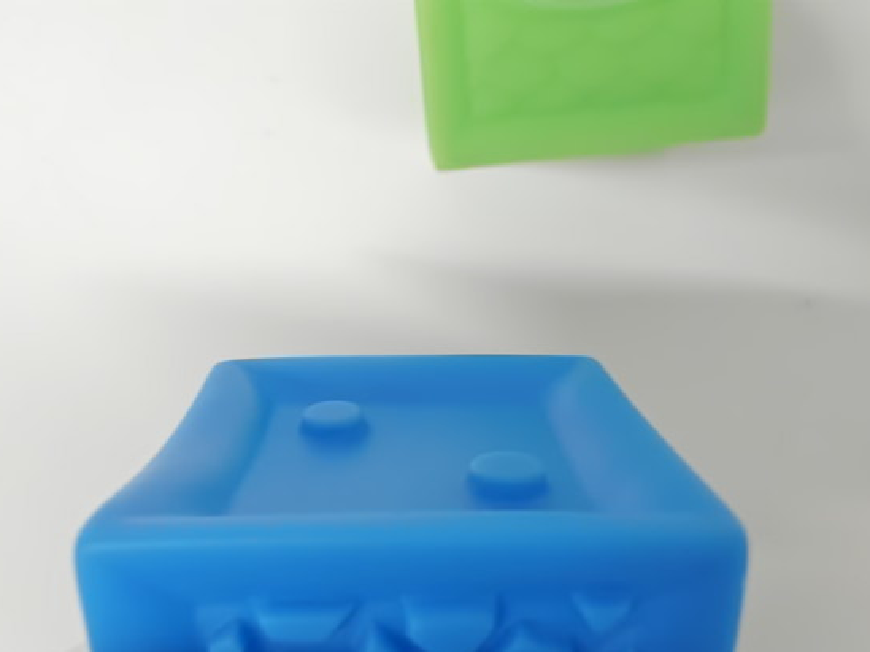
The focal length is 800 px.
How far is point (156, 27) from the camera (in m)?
0.170
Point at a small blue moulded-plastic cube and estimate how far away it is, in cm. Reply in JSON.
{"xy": [369, 556], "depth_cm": 6.8}
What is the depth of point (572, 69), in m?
0.126
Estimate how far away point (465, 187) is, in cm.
17.9
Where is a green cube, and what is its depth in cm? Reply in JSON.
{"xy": [531, 80], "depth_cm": 12.7}
